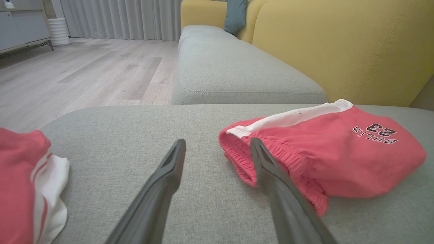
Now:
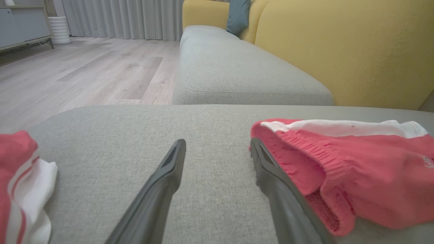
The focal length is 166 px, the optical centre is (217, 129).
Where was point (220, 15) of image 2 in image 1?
[218, 14]
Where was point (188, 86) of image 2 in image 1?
[186, 87]
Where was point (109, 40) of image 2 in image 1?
[108, 41]
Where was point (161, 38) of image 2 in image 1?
[160, 38]
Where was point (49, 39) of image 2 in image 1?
[49, 41]
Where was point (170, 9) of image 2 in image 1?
[168, 9]
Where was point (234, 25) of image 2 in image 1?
[232, 25]
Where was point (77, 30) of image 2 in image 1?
[76, 31]
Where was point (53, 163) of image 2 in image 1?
[65, 158]
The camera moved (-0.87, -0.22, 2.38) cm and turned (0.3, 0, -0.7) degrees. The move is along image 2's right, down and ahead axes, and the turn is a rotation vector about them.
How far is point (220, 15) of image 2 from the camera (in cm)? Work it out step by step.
In image 1: (218, 14)
Lens distortion: small
Corrected for the turn = (218, 14) rotated by (-0.3, 0, 0.7) degrees = (219, 15)
Shift in x = 219 - 220 = -1 px, too small to triangulate
Depth by eye: about 233.1 cm
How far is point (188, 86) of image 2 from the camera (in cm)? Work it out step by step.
In image 1: (186, 87)
Lens distortion: small
Corrected for the turn = (186, 87) rotated by (-0.3, 0, 0.7) degrees = (187, 88)
Shift in y = 88 - 86 = 2 px, too small to triangulate
Depth by eye: about 51.2 cm
